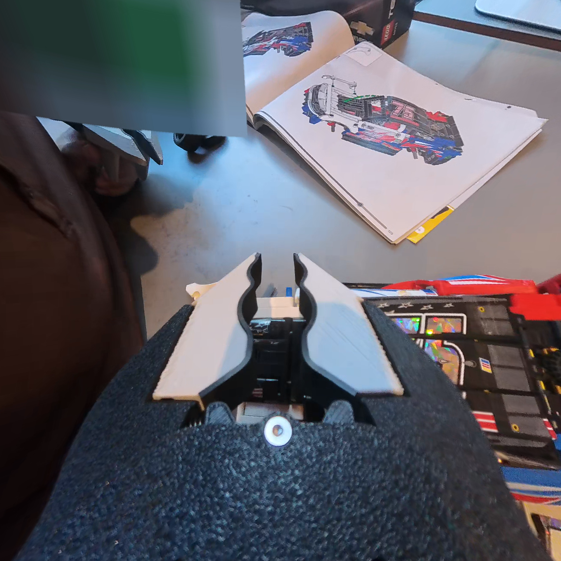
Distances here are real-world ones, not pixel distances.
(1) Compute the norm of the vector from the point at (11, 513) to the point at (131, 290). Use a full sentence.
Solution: The vector from the point at (11, 513) to the point at (131, 290) has a length of 18.8 cm.
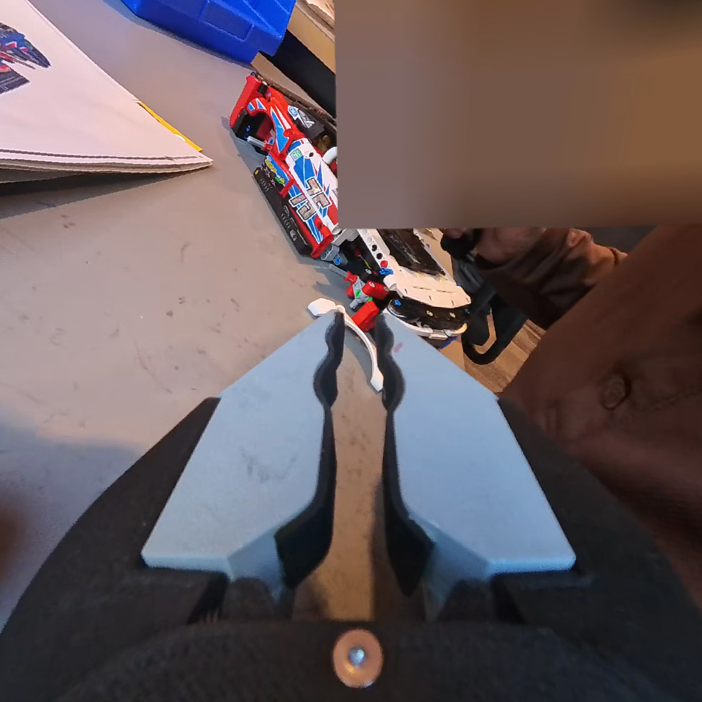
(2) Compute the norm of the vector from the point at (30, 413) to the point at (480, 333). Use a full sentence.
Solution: The vector from the point at (30, 413) to the point at (480, 333) has a length of 122.9 cm.
